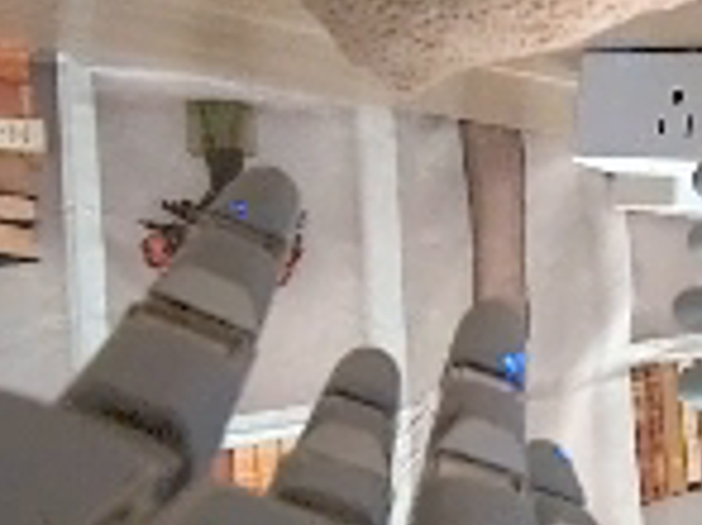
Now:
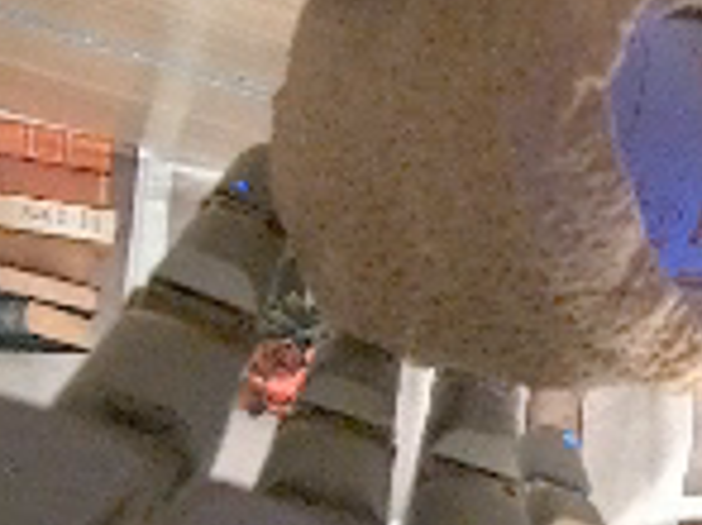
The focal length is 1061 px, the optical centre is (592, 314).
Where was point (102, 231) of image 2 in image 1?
[32, 141]
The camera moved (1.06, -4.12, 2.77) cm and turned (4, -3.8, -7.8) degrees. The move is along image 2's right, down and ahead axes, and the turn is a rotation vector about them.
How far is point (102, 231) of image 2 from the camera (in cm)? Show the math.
Match in image 1: (32, 141)
Lens distortion: small, but non-square pixels can throw off triangulation
Estimated depth ≈ 55.7 cm
